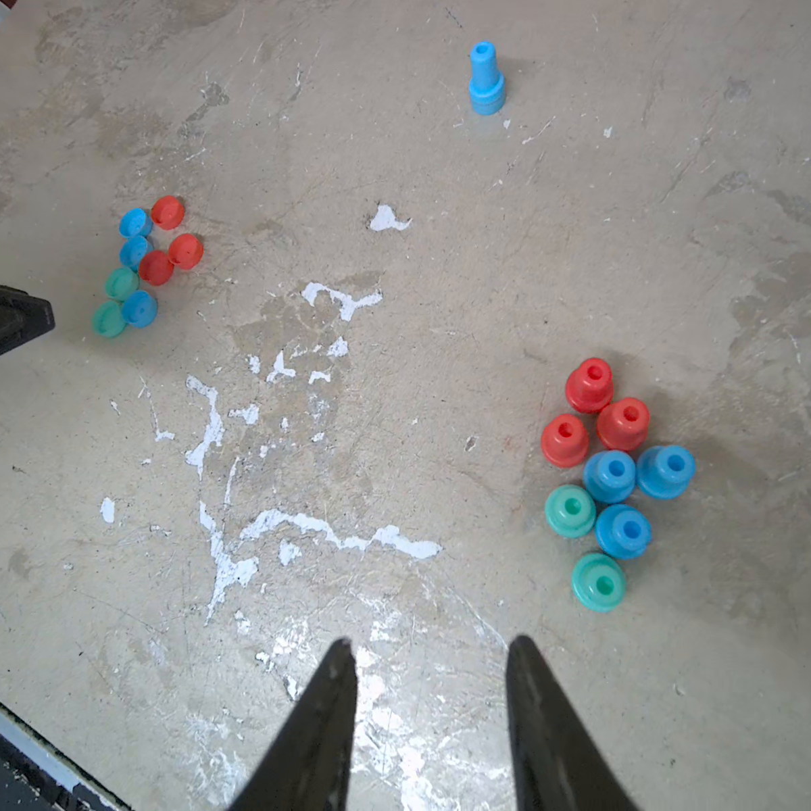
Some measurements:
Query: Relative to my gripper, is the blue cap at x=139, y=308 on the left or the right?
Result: The side of the gripper that the blue cap at x=139, y=308 is on is the left.
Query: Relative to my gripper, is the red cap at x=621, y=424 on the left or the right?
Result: The side of the gripper that the red cap at x=621, y=424 is on is the right.
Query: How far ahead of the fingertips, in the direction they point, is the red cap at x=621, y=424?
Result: The fingertips would draw level with the red cap at x=621, y=424 after a forward move of 13.7 centimetres.
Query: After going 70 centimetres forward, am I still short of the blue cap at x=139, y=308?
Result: No
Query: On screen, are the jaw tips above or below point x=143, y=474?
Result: The jaw tips appear below point x=143, y=474 in the camera image.
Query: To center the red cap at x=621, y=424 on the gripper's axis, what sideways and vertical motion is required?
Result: The in-plane displacement from the gripper axis to the red cap at x=621, y=424 amounts to 9.5 centimetres to the right and 2.2 centimetres down.
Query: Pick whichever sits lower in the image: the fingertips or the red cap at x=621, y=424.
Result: The fingertips are lower in the image.
